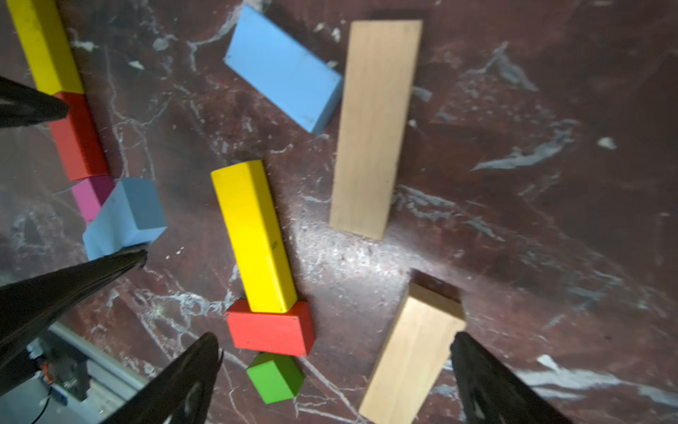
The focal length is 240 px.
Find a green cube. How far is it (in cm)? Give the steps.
Location: (274, 373)
Opposite edges: (256, 388), (295, 364)
Apparent size = √((295 - 256)² + (388 - 364)²) = 46 px
Real size ≈ 3.4 cm
Distance from the camera = focal length · real size / apparent size = 240 · 3.4 / 46 = 17.7 cm
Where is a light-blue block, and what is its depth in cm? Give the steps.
Location: (302, 86)
Opposite edges: (233, 33), (333, 110)
Apparent size = √((333 - 233)² + (110 - 33)²) = 126 px
Real size ≈ 6.3 cm
Distance from the camera = focal length · real size / apparent size = 240 · 6.3 / 126 = 12.0 cm
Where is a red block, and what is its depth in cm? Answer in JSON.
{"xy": [276, 333], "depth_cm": 16.0}
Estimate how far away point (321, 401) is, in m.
0.181
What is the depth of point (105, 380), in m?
0.295
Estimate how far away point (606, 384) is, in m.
0.115
